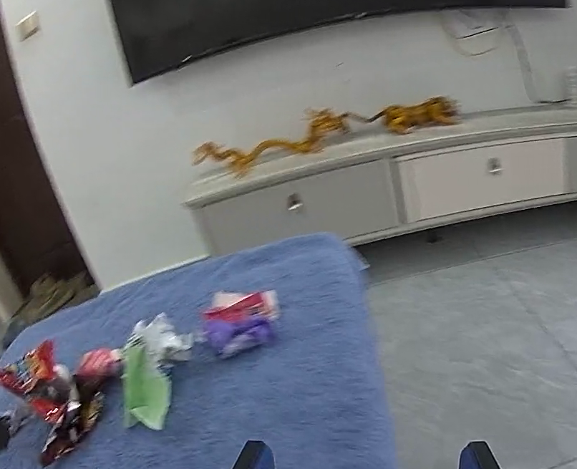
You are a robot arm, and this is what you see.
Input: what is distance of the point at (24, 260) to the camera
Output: I'd say 243.4 centimeters.
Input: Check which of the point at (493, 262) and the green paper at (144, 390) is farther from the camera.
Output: Probably the point at (493, 262).
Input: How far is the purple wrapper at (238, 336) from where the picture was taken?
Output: Looks like 40.9 centimeters.
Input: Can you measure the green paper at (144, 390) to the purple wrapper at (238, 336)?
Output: ~10.3 centimeters
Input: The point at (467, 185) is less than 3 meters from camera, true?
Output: Yes
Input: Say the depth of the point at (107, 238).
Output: That's 173.8 centimeters.
